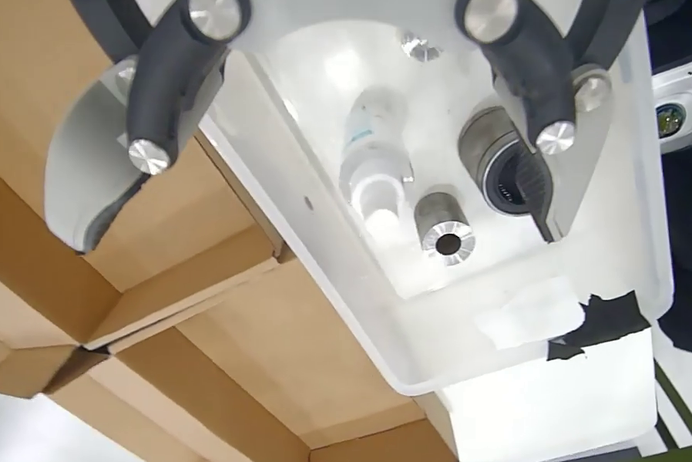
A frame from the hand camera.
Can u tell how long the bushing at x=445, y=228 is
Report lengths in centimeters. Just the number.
6.0
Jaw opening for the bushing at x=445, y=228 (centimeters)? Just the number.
3.6
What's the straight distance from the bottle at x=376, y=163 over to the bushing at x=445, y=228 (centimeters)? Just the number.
9.9
